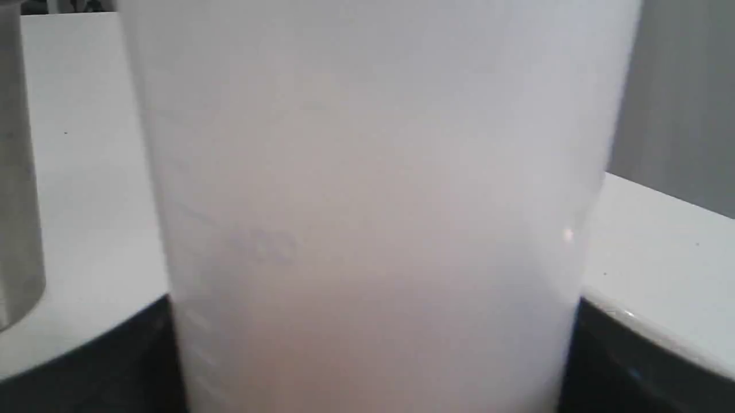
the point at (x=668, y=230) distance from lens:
34.2 cm.
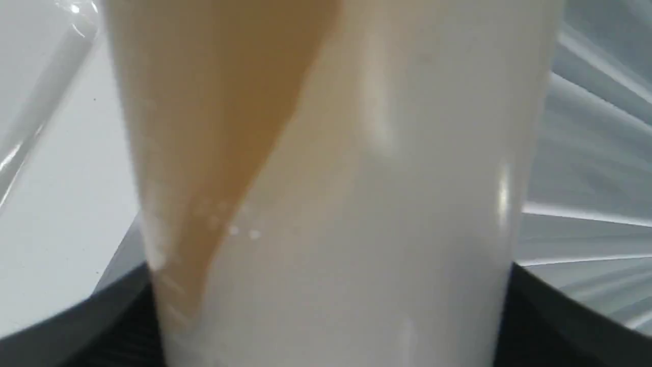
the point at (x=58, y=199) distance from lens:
35.5 cm.
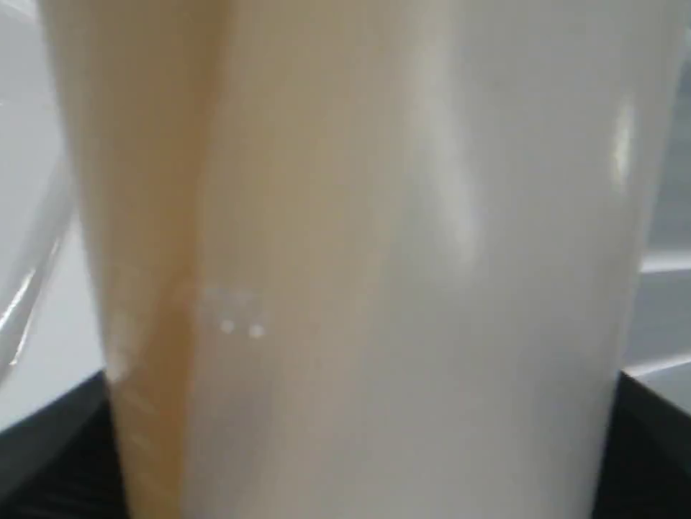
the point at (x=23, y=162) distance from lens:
28.6 cm.
